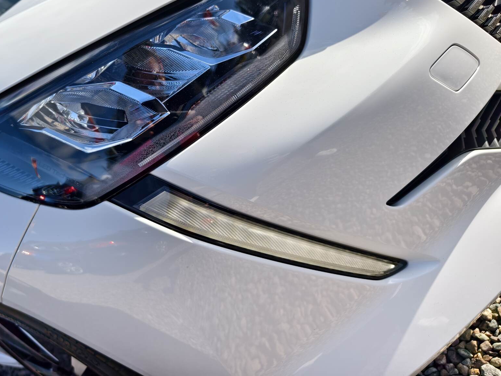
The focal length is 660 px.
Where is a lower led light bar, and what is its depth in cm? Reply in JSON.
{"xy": [254, 235], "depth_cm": 81.0}
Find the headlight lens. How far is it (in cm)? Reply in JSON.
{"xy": [133, 98], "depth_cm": 82.3}
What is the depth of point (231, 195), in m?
0.795
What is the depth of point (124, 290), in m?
0.810
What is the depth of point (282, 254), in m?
0.819
